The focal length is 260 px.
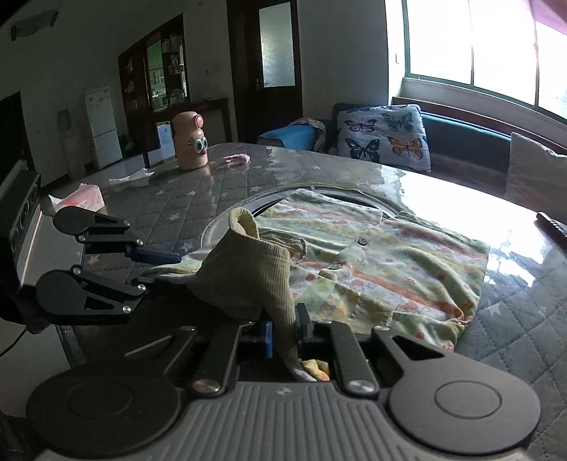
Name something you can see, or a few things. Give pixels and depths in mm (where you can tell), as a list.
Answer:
- floral button shirt (390,262): 300 mm
- round table (525,319)
- butterfly pillow (383,138): 1508 mm
- tissue pack (82,197): 446 mm
- dark remote (553,227)

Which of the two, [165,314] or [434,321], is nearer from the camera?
[434,321]

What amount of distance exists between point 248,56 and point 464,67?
229.5 centimetres

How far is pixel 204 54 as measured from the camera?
242.6 centimetres

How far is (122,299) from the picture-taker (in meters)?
0.198

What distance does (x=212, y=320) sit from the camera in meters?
0.213

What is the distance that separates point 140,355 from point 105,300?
15.3 centimetres

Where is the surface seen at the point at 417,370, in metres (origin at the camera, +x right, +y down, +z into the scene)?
(0.038, 0.035, 0.061)

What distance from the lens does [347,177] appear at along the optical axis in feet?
1.780

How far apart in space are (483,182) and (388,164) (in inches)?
28.48

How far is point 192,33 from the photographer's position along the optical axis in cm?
232.7

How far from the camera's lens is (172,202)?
19.27 inches

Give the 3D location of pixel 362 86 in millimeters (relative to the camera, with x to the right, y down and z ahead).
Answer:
(633, -1274, 1755)

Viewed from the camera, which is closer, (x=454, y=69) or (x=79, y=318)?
(x=79, y=318)

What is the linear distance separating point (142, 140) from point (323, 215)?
4927 mm

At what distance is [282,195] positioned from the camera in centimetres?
48.3

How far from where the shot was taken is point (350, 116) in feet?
5.422
